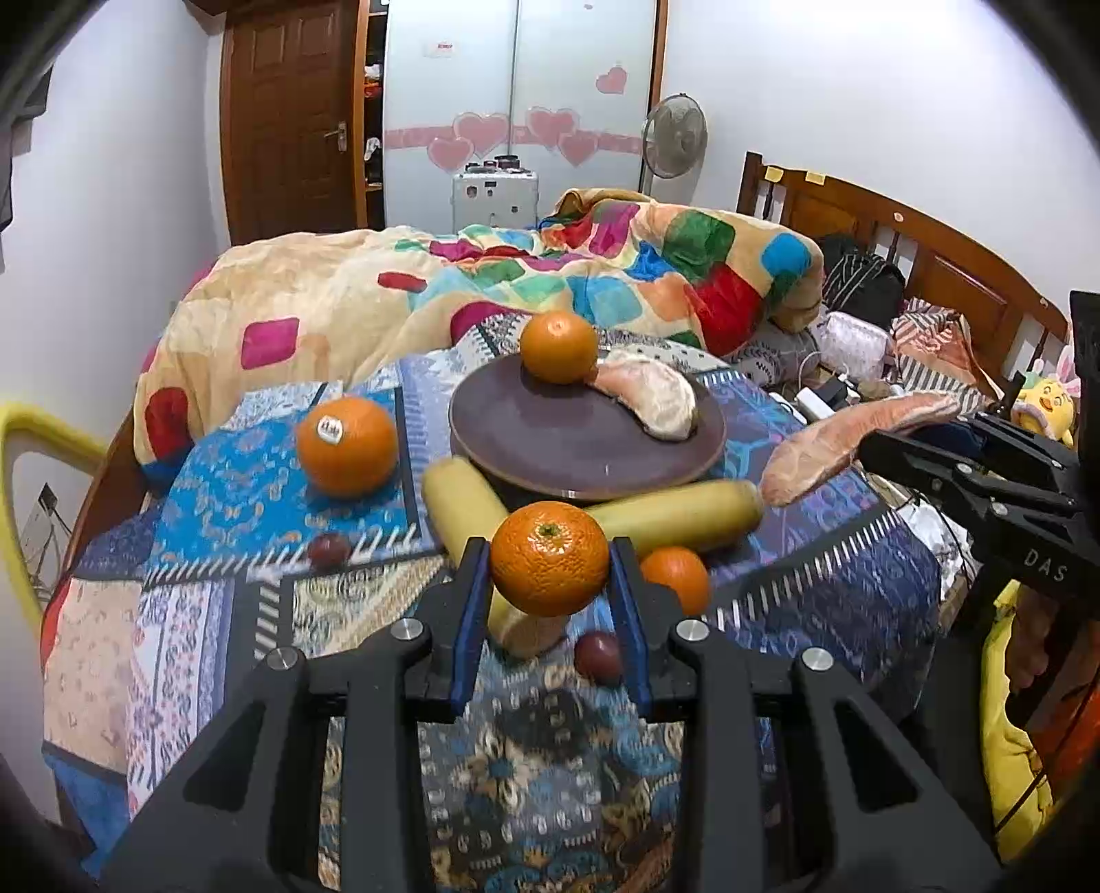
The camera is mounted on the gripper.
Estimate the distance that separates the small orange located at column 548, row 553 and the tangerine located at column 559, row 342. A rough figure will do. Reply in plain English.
My estimate is 24 cm.
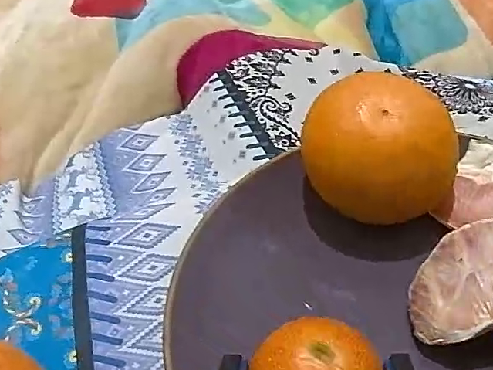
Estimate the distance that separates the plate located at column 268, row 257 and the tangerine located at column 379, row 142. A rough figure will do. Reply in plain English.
My estimate is 6 cm.
